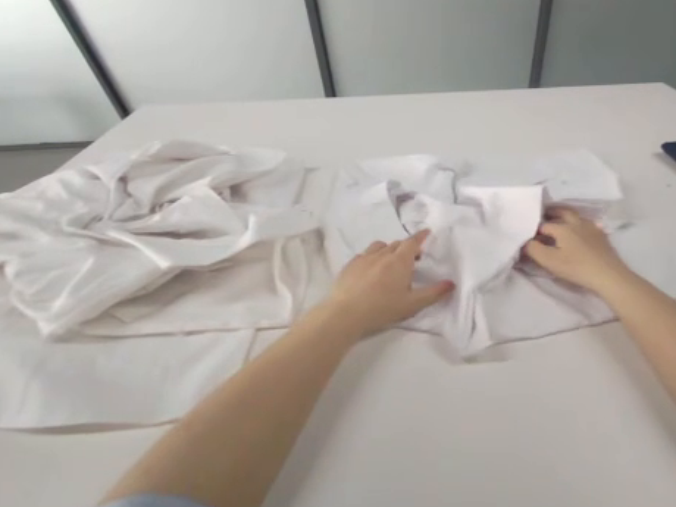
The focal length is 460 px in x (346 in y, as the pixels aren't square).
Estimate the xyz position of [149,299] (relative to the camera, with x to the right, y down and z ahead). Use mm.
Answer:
(-189, 55, 544)

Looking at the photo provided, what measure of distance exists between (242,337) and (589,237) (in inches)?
14.80

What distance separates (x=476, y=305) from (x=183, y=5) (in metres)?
2.03

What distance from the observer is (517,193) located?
508 millimetres

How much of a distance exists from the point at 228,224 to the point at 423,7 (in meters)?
1.76

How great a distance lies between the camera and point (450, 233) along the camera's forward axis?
0.55 m

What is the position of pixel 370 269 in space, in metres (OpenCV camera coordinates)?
(0.032, 0.020, 0.458)

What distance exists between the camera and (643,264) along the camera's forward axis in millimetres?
479

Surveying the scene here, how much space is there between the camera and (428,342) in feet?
1.48

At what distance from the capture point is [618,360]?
0.41m

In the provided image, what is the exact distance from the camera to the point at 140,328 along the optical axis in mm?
520

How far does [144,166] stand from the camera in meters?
0.65

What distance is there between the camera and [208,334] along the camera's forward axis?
0.51 m

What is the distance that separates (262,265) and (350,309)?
0.519 feet

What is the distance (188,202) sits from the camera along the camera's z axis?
54.7cm

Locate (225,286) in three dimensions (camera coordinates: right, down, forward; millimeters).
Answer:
(-115, 41, 542)
